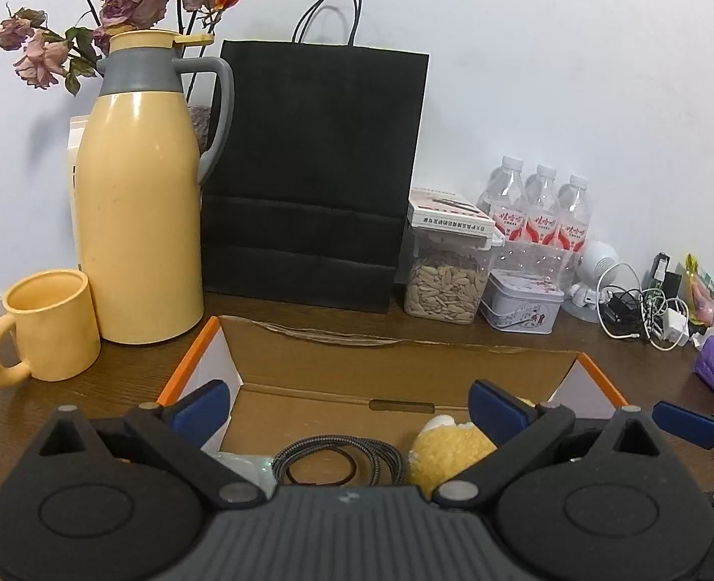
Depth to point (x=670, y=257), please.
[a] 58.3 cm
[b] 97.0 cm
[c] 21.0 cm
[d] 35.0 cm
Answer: [a] 58.3 cm
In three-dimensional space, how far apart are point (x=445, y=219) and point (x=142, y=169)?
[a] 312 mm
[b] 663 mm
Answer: [a] 312 mm
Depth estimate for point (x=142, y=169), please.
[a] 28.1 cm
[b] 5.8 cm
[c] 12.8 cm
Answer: [a] 28.1 cm
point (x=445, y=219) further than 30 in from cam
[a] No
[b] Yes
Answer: [a] No
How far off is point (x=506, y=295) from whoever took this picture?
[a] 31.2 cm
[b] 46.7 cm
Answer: [b] 46.7 cm
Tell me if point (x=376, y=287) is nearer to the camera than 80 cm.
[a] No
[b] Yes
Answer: [b] Yes
